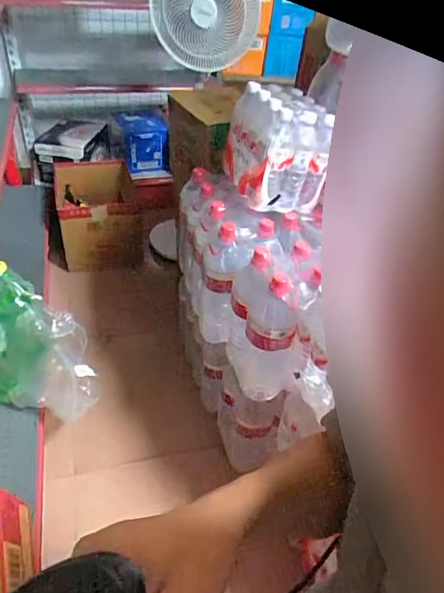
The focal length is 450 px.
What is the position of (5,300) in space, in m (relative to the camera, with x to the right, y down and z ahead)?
(-0.495, 0.009, 1.029)

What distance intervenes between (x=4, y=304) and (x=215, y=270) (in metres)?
0.492

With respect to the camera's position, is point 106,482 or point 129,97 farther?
point 129,97

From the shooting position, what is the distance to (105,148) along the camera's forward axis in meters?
2.236

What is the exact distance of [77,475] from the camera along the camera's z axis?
4.000 feet

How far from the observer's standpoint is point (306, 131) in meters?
0.992

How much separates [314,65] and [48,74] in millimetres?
1688

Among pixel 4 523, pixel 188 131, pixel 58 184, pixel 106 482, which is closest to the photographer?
pixel 4 523

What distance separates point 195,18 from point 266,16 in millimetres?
739

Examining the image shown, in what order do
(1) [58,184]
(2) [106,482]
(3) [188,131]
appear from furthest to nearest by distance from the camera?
(1) [58,184] → (3) [188,131] → (2) [106,482]

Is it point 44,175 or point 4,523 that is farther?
point 44,175

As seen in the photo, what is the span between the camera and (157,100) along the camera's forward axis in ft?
7.257

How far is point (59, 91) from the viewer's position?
214.7cm

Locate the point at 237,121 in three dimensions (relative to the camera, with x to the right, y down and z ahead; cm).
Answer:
(3.9, -42.8, 110.3)

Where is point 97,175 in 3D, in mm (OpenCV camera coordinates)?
(-619, -604, 2242)

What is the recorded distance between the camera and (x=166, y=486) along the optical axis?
126.7 cm

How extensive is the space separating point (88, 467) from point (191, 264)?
25.19 inches

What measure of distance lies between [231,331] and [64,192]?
55.03 inches

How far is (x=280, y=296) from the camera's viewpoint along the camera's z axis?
87.7cm

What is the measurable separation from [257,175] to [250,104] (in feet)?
0.580

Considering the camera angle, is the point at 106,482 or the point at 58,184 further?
the point at 58,184

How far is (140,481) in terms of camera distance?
125.3 centimetres

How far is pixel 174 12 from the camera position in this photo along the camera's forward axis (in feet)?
4.680
